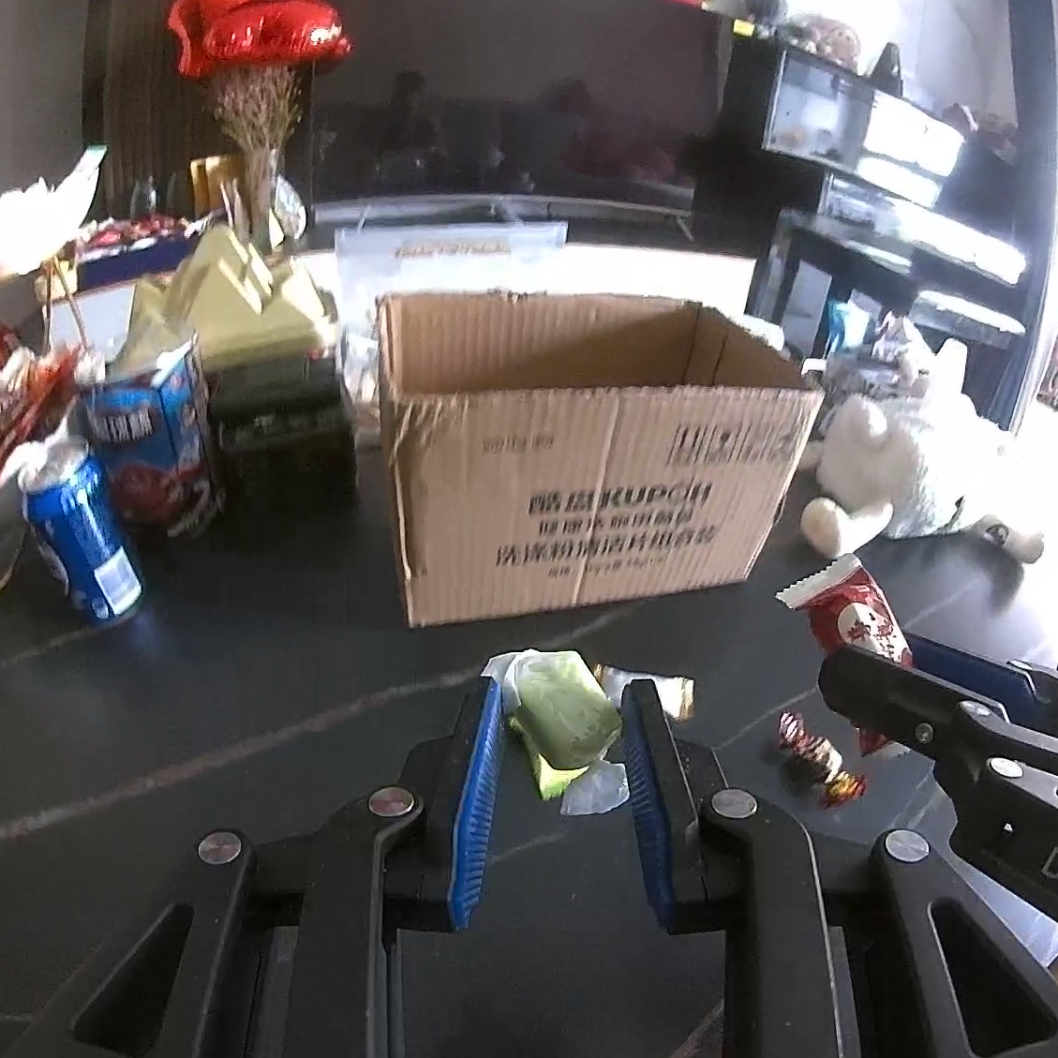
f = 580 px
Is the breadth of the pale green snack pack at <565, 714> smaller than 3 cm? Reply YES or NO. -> YES
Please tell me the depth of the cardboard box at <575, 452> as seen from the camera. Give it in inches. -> approximately 10.6 in
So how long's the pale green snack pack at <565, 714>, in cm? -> approximately 2.8 cm
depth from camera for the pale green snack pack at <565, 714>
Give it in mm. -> approximately 119 mm
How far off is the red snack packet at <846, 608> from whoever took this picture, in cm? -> approximately 15.0 cm
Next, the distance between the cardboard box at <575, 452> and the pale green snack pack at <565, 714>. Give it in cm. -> approximately 17.1 cm
